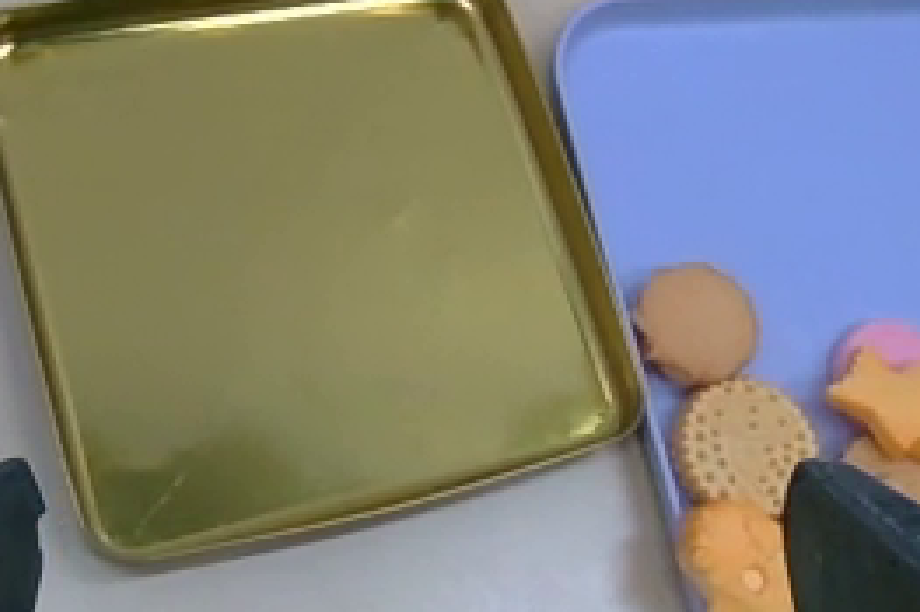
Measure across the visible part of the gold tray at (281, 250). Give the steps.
True span ≈ 17.8 cm
Edge pixels: (27, 305), (579, 175)
Span in the image = sqrt((579 - 27)^2 + (305 - 175)^2) = 567 px
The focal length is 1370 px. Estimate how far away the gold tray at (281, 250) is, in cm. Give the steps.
Depth = focal length * true span / span in the image = 1370 * 17.8 / 567 = 43.0 cm
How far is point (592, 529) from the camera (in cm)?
41.8
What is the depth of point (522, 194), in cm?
45.1
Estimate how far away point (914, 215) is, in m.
0.493
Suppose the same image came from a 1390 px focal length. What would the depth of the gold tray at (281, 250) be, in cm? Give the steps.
Depth = focal length * true span / span in the image = 1390 * 17.8 / 567 = 43.6 cm
